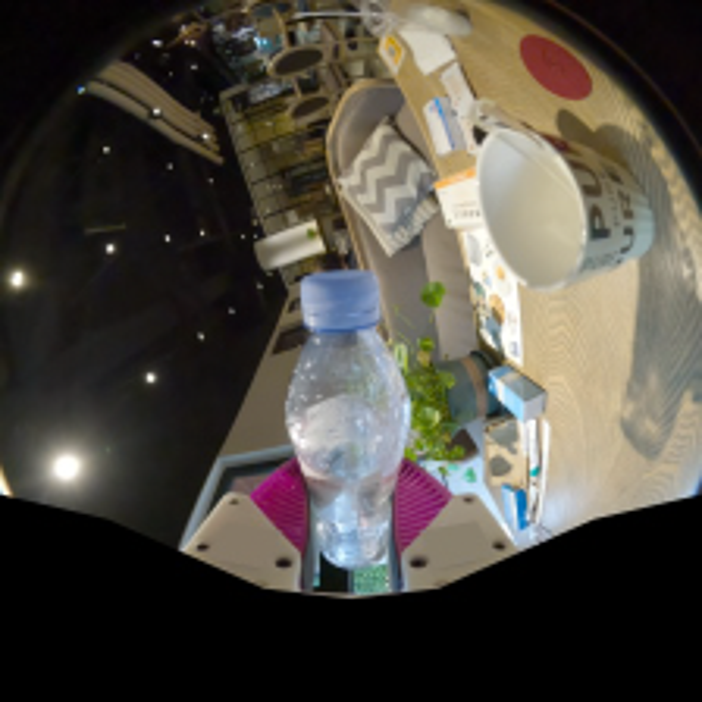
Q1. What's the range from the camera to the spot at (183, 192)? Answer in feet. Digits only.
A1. 10.5

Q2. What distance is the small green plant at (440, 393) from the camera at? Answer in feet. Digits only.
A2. 1.5

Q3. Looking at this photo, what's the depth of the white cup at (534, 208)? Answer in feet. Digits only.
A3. 0.4

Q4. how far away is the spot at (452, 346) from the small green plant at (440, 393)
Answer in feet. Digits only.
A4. 3.2

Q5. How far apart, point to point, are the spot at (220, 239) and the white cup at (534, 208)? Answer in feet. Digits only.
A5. 16.9

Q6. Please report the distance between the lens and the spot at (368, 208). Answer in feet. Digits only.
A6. 3.7

